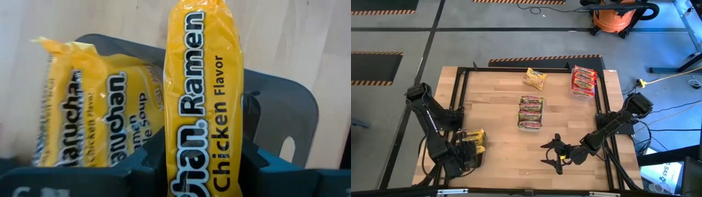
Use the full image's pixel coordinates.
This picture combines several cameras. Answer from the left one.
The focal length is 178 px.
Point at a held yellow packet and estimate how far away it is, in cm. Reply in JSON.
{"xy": [203, 98], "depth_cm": 6.6}
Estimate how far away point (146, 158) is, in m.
0.065
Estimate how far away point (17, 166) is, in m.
0.238
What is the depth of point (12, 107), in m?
0.243
